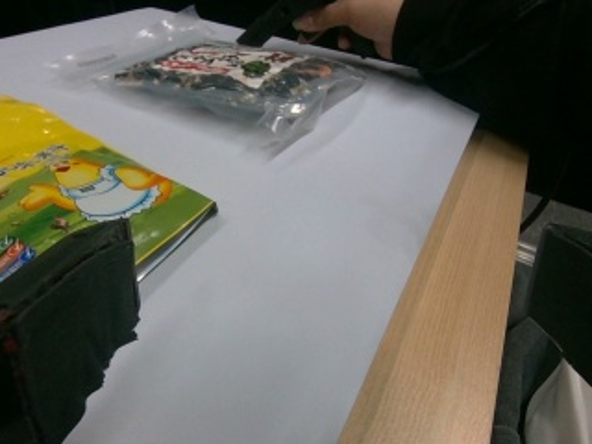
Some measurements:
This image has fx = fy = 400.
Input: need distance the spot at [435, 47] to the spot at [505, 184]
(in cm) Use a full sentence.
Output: A straight line from the spot at [435, 47] to the spot at [505, 184] would be 14.6 cm long.
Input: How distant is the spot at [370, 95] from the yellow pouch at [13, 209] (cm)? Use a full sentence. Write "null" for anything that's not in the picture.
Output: In the real scene, the yellow pouch at [13, 209] and the spot at [370, 95] are separated by 32.6 cm, point to point.
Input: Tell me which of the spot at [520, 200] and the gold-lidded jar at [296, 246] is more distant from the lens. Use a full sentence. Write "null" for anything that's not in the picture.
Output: null
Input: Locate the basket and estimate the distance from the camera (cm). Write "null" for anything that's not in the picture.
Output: null
